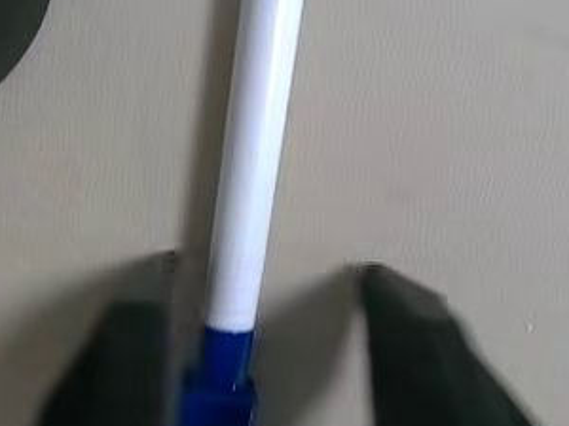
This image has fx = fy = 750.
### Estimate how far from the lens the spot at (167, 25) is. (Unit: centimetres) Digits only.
12

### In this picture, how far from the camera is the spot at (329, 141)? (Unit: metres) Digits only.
0.13

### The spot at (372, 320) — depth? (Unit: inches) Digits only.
4

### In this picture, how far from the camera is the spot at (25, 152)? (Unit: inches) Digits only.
5

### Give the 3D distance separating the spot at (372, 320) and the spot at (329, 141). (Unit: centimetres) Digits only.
3

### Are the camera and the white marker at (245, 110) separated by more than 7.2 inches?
No

